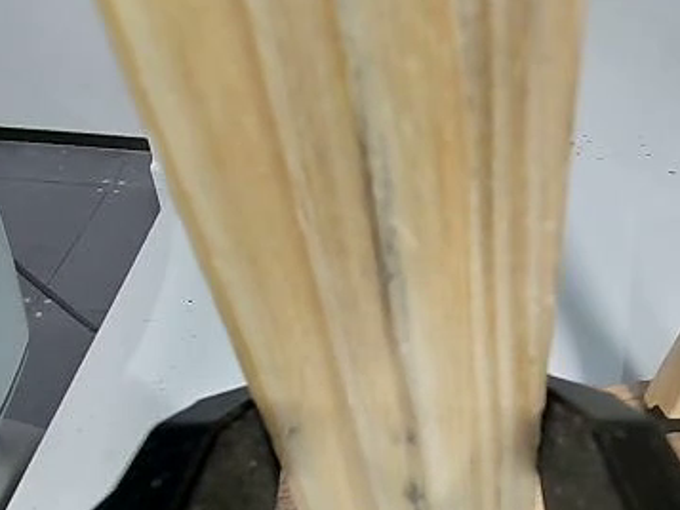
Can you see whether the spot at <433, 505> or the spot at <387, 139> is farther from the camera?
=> The spot at <433, 505>
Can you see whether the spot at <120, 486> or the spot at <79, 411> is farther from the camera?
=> The spot at <79, 411>
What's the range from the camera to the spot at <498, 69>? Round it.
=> Roughly 6 cm
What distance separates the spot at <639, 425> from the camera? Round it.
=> Roughly 7 cm
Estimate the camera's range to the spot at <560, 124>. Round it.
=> Roughly 6 cm
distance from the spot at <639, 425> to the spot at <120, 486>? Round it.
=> Roughly 6 cm
